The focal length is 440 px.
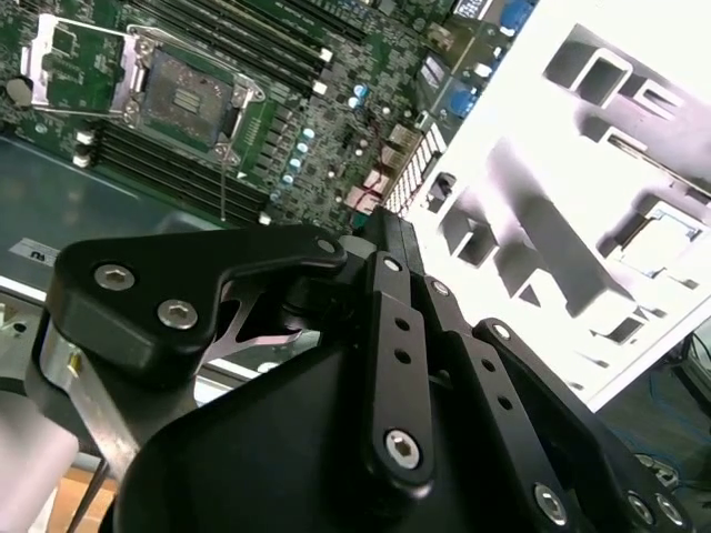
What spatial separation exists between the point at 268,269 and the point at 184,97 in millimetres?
278

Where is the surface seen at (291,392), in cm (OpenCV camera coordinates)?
(-1.1, 2.2, 7.5)

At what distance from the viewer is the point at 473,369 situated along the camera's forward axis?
9.3 centimetres

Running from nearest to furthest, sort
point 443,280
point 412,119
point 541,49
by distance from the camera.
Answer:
point 541,49 → point 412,119 → point 443,280

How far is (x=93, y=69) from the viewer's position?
319 millimetres

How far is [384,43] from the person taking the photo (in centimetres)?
30.3

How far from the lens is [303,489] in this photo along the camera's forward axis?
2.41 inches

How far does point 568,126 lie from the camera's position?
0.341 m

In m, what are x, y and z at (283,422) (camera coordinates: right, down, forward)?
(-0.011, 0.025, 0.069)

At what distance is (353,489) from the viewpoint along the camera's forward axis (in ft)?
0.206

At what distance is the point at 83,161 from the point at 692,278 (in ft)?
1.798

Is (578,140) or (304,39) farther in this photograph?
(578,140)

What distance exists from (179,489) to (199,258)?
0.159ft

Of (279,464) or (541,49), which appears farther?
(541,49)

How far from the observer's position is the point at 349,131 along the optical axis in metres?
0.335

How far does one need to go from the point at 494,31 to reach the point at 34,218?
304 millimetres

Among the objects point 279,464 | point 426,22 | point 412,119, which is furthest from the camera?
point 412,119

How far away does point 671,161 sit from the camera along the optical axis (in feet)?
1.154

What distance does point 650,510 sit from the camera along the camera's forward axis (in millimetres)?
79

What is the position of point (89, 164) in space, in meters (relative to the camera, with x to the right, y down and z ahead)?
(-0.211, -0.078, 0.347)

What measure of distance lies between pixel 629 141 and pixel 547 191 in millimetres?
69

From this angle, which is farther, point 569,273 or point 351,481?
point 569,273

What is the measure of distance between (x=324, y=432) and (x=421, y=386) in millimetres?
20
